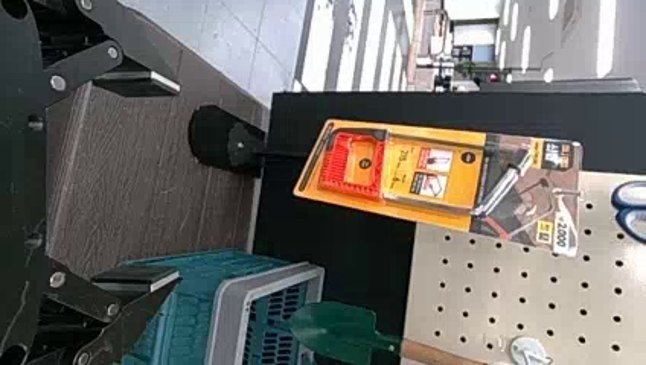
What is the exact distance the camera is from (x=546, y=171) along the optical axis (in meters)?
0.330

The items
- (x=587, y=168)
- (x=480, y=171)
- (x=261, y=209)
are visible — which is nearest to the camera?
(x=480, y=171)

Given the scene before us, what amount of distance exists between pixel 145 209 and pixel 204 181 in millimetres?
94

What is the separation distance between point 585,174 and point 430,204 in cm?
21.5

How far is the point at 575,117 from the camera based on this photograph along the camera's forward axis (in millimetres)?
427

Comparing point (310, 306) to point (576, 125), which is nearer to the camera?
point (310, 306)

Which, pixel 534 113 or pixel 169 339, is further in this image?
pixel 534 113

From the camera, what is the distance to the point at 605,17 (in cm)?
312.5

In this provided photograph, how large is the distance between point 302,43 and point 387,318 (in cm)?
175.2

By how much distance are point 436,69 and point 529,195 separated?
15.572 feet

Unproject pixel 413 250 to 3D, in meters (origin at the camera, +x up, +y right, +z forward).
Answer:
(-0.092, 0.120, 0.438)

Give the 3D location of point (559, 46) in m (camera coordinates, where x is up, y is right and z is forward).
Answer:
(1.494, 2.608, 3.600)

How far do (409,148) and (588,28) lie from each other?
13.625 ft

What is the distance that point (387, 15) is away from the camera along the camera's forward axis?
332.7cm

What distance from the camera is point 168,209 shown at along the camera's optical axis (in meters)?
0.386

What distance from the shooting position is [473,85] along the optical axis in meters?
4.526

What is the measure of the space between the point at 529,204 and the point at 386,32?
347.6cm

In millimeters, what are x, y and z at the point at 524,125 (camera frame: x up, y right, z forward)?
(76, 272, 442)

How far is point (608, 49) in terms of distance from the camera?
3072mm

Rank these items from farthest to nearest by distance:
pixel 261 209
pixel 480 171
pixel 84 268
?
pixel 261 209 > pixel 480 171 > pixel 84 268

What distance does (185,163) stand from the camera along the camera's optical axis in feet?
1.325

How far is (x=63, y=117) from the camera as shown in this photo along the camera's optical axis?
28.2 cm

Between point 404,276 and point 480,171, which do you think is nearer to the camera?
point 480,171
